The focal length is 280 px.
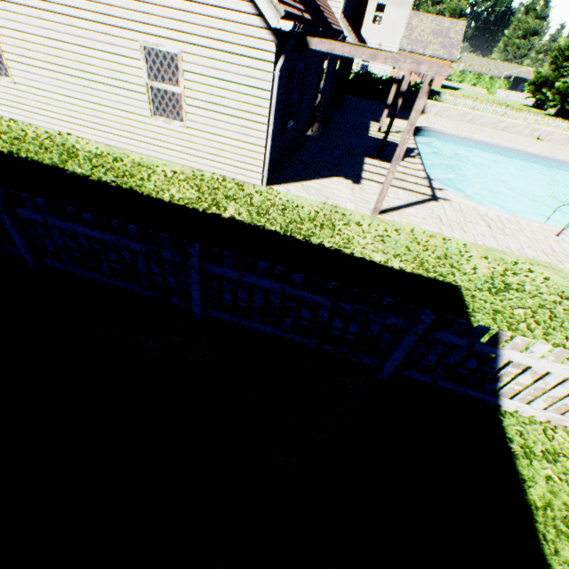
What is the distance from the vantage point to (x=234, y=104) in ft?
21.7

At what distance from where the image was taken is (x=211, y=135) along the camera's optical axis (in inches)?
283

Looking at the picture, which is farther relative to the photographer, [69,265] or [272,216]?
[272,216]

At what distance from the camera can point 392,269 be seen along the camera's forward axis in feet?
19.3

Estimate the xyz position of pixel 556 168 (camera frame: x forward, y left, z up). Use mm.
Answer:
(17922, -17110, 7309)

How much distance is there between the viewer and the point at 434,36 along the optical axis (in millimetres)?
41000

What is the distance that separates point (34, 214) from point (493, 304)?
763 cm

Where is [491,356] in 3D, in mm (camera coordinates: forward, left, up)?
(4508, -3275, -1134)

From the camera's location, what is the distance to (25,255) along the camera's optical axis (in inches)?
162

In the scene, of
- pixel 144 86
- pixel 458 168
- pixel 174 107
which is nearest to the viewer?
pixel 144 86

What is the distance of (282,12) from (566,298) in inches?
316

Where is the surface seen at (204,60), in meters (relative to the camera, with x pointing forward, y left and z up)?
(6.20, 1.73, 4.89)

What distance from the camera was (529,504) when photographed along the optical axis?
305cm

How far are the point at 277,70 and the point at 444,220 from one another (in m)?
5.72

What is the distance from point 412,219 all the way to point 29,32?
413 inches

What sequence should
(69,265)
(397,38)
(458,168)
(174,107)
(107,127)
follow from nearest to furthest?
(69,265), (174,107), (107,127), (458,168), (397,38)

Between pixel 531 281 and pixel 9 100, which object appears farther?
pixel 9 100

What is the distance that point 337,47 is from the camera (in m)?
5.65

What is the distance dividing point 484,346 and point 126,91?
357 inches

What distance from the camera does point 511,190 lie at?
19297 mm

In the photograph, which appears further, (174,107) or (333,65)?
(333,65)

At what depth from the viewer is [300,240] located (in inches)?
232

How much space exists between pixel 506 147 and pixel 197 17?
20098mm
